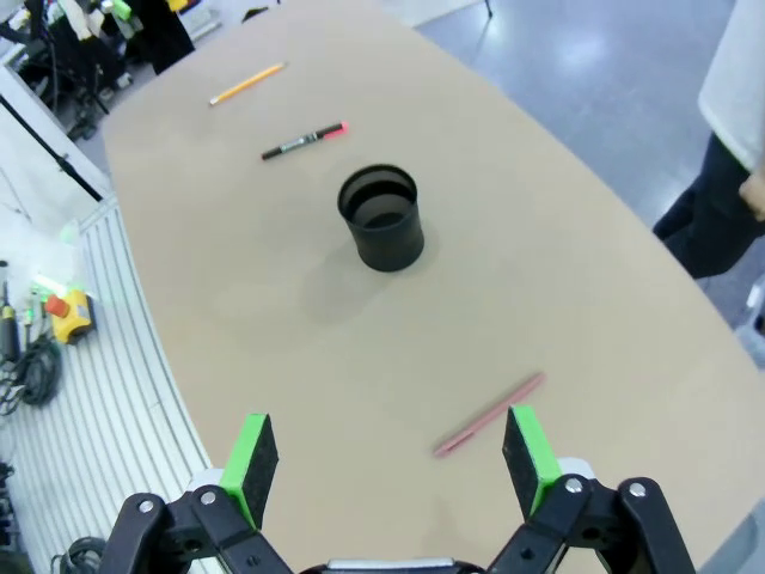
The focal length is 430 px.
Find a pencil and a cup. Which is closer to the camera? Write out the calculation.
Pencil: pixel (458, 439), depth ≈ 42.1 cm
Cup: pixel (378, 196), depth ≈ 48.8 cm
Depths: 42.1 < 48.8
Answer: pencil
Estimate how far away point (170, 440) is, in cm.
61.3
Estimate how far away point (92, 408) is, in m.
0.654
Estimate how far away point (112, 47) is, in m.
2.198
